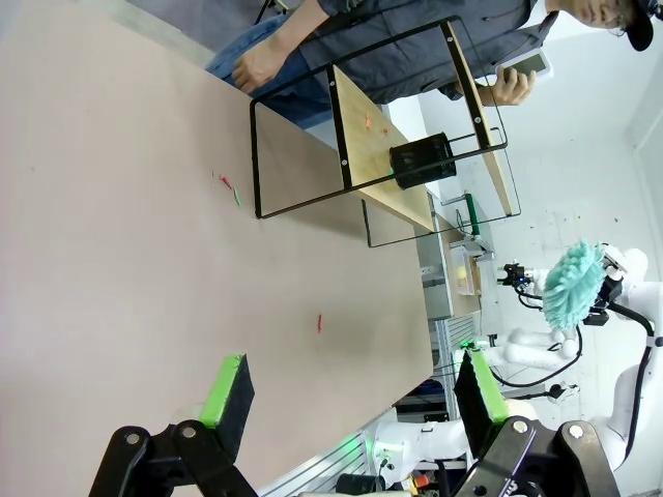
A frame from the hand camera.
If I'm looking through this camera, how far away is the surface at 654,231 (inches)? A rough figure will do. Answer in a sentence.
It's about 100 in away.
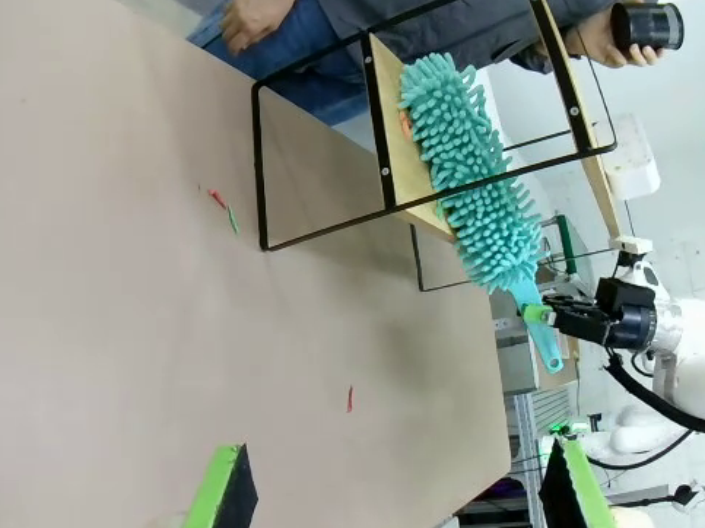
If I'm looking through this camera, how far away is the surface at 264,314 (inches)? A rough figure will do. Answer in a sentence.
It's about 21 in away.
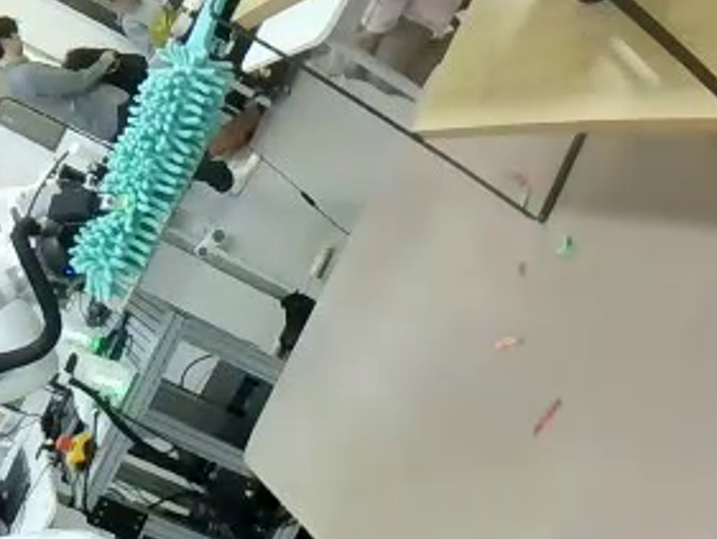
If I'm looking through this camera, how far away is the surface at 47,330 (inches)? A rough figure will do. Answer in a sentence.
It's about 40 in away.
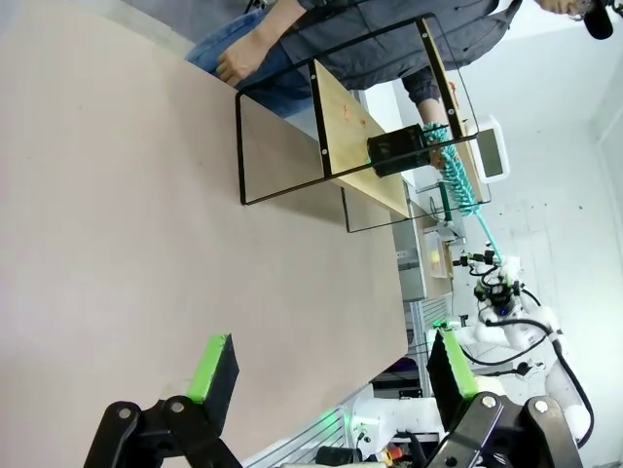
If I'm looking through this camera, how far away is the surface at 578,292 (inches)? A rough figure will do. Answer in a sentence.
It's about 106 in away.
